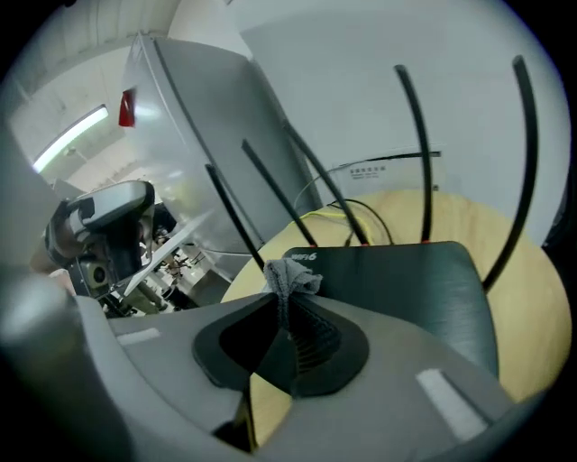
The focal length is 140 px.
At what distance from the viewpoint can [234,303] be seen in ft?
0.258

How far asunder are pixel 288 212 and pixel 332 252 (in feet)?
0.267

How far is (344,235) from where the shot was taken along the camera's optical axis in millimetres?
253

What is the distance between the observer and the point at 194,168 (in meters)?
0.269

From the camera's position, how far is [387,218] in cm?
23.5

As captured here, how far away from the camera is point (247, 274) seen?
27.9 centimetres

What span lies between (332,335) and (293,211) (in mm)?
158

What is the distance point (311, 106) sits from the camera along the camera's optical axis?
307 millimetres

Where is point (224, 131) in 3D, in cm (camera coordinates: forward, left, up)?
(32.3, 18.4, 28.1)

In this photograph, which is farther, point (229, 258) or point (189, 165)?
point (229, 258)

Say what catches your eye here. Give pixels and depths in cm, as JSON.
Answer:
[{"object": "router", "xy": [405, 288], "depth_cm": 9.6}, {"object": "bunched grey cloth", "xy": [293, 277], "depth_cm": 10.6}]

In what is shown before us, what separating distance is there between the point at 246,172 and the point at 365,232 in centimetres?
36.0

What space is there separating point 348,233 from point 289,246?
12.7 centimetres

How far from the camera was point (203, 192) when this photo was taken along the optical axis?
31.3 cm

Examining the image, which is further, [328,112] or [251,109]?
[251,109]

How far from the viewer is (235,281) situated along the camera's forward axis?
27.3cm

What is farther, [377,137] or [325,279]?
[377,137]

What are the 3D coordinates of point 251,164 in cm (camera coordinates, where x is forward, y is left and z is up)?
(40.8, 12.1, 20.6)
